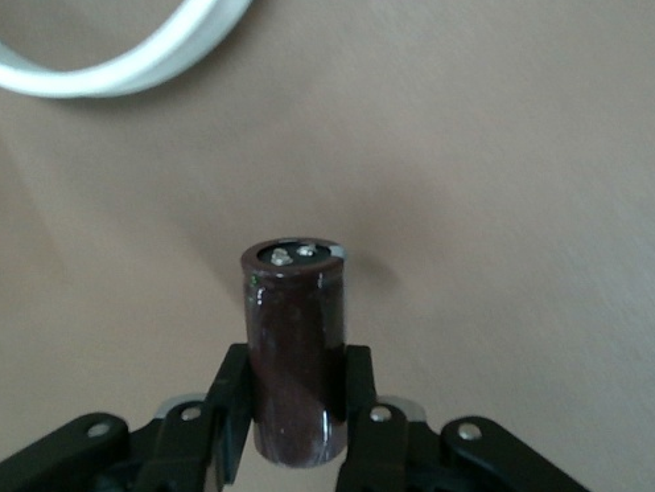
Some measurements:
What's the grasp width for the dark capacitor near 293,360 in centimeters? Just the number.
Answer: 2.7
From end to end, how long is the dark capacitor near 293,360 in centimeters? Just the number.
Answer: 6.5
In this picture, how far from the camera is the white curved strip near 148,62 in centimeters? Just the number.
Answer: 16.8
